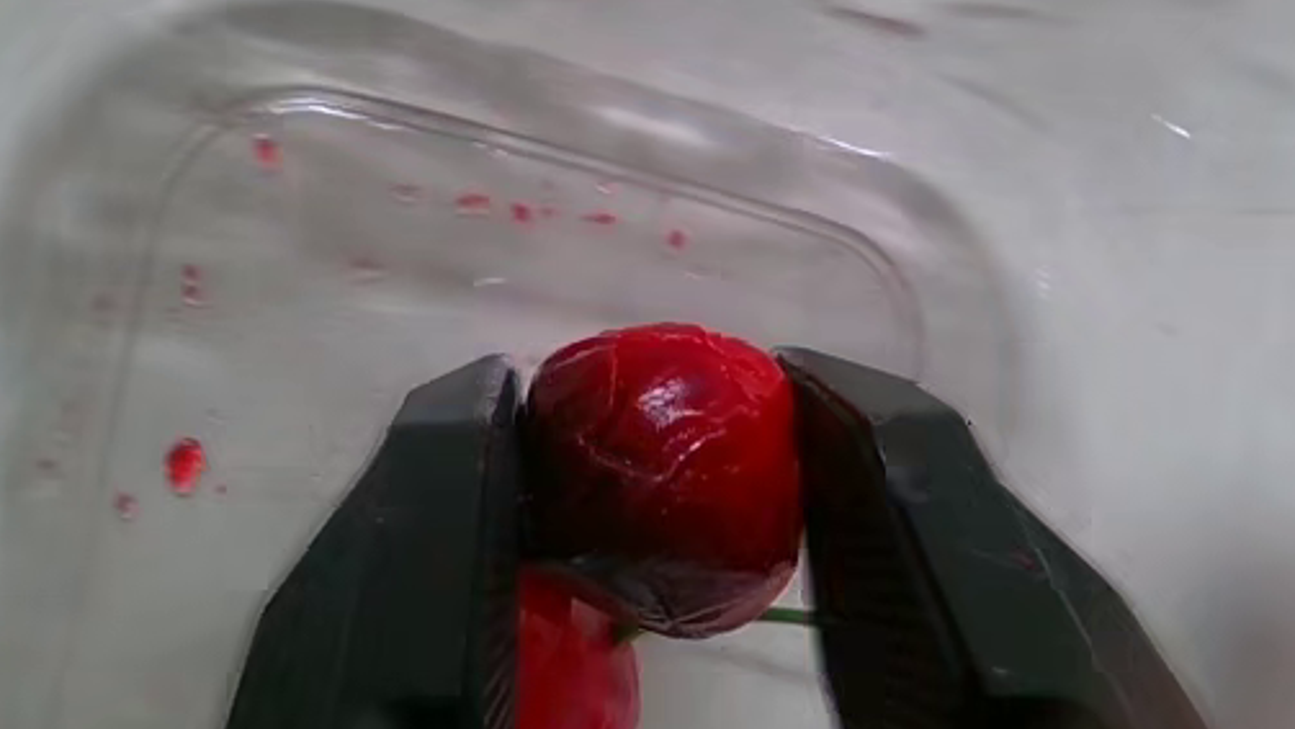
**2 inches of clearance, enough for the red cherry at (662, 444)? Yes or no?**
Yes

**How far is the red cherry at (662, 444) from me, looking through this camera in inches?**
The red cherry at (662, 444) lies at roughly 3.3 inches from the camera.

